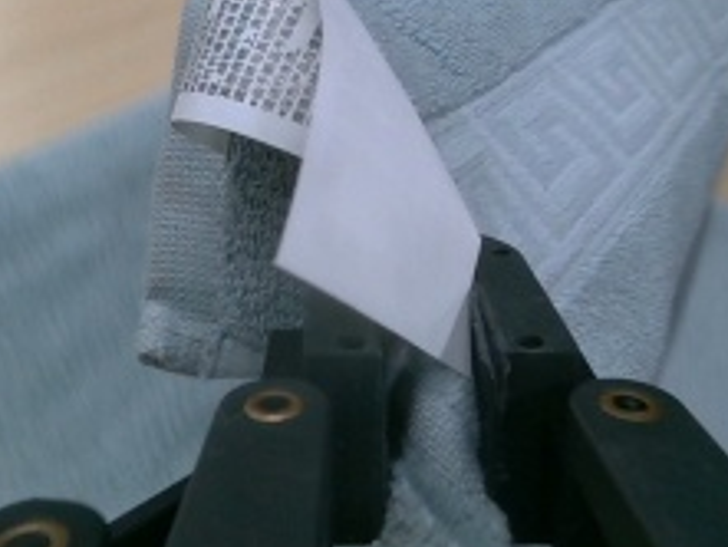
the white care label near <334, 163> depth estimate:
94 millimetres
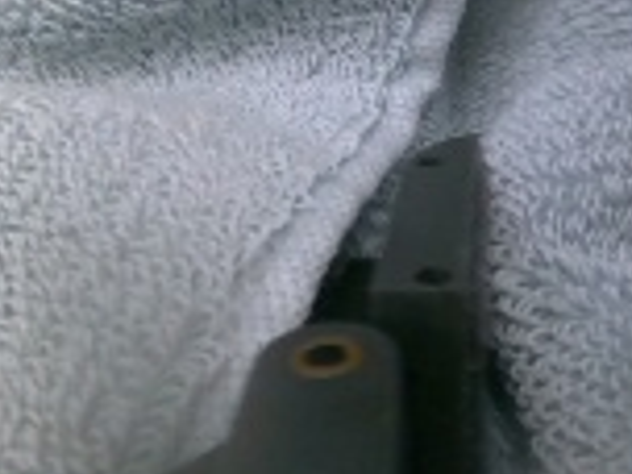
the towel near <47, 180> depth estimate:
111 millimetres
